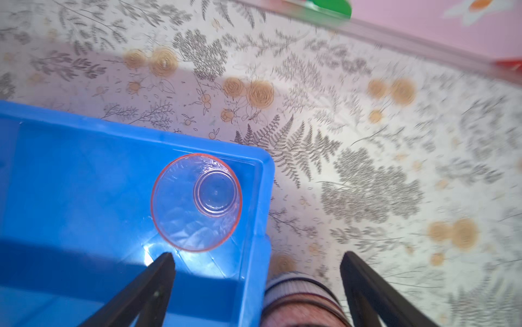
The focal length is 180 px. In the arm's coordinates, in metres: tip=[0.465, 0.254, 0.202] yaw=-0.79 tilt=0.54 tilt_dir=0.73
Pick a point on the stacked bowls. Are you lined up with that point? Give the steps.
Stacked bowls: at (299, 294)
Where the gripper would land: (253, 224)
Offset right in the picture ~ 0.047 m
Offset up in the picture ~ -0.072 m
Picture right, in the arm's axes = (cos(yaw), sin(yaw)) = (cos(-0.79), sin(-0.79)) = (0.704, -0.710)
Picture up, in the arm's axes = (-sin(yaw), cos(yaw)) = (0.710, 0.704)
Move = offset right * picture right + offset up * picture up = 0.047 * (0.704, -0.710) + (-0.072) * (0.710, 0.704) = (-0.018, -0.084) m
Target = tip + move = (0.465, 0.254) + (-0.018, -0.084) = (0.447, 0.170) m
Distance to move = sqrt((-0.018)**2 + (-0.084)**2) = 0.086 m
Lined up (within 0.02 m)? 0.086 >= 0.02, so no
